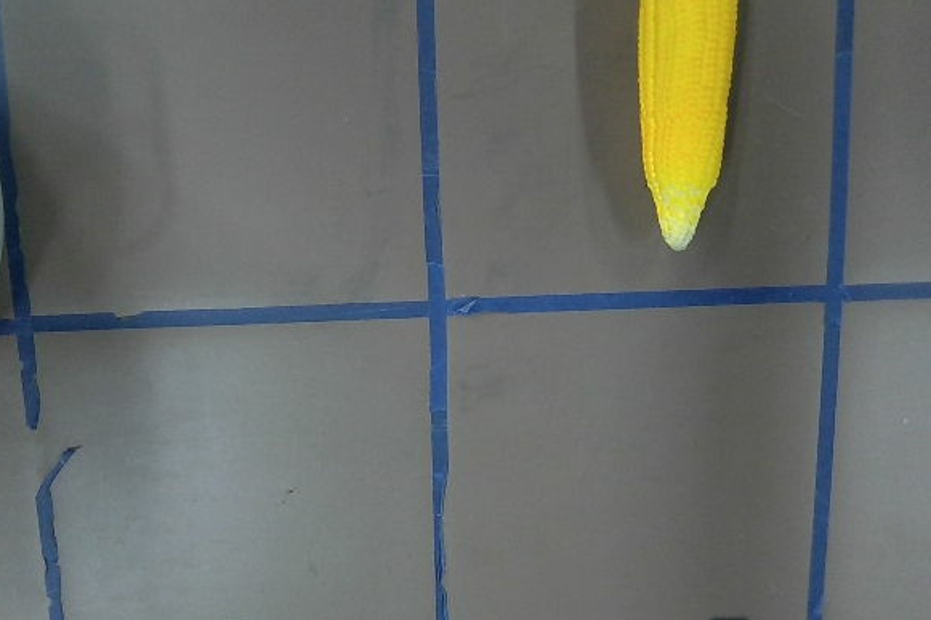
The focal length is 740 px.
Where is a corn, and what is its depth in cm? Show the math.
Position in the image: (686, 21)
Endpoints: (641, 116), (726, 118)
Span in pixels = sqrt((726 - 641)^2 + (118 - 116)^2) = 85 px
Actual span: about 4.3 cm
Depth = focal length * actual span / span in pixels = 740 * 4.3 / 85 = 37.4 cm
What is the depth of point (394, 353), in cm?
44.1
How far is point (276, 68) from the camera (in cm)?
41.4
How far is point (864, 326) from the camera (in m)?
0.442
